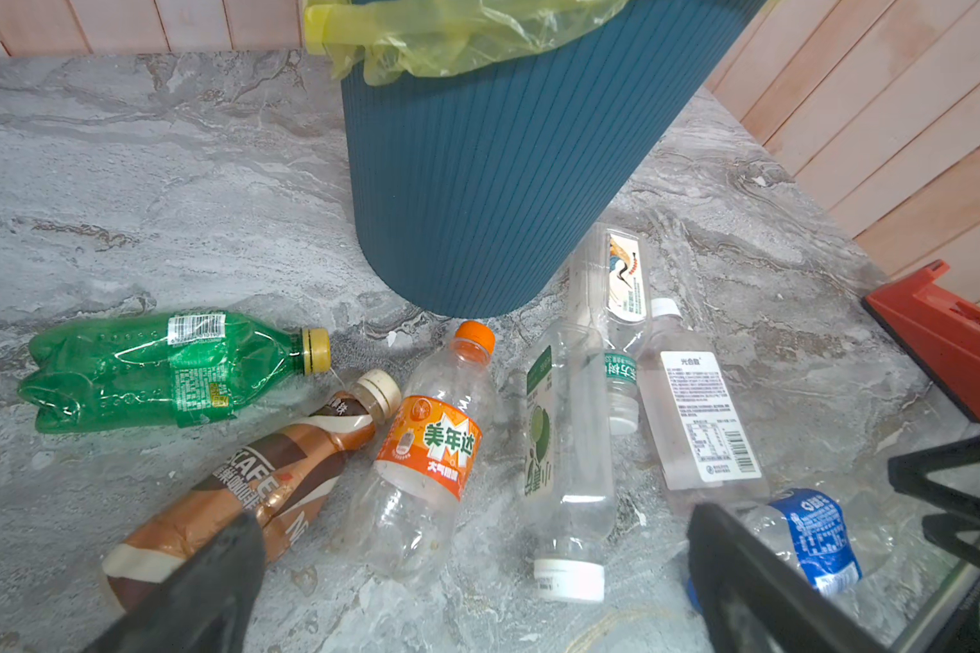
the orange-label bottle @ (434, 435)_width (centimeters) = 5.3
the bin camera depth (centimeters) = 22.1
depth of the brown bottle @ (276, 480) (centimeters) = 22.7
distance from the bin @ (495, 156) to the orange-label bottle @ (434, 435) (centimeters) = 15.1
